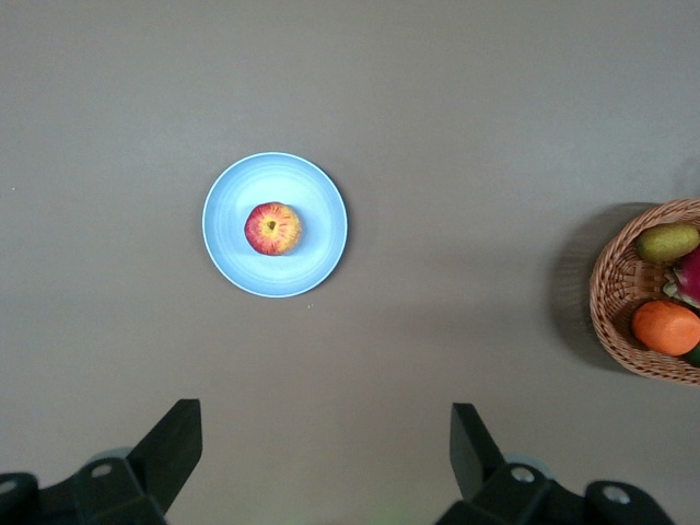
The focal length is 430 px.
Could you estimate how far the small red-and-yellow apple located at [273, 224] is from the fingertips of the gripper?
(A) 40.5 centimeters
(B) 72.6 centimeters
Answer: (A)
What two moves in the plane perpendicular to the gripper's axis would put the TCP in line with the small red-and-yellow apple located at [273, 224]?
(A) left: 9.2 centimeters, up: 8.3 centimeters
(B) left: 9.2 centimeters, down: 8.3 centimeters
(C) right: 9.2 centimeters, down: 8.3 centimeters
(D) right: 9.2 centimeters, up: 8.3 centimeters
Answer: (A)
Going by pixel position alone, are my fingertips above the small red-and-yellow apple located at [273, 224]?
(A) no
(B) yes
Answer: (A)
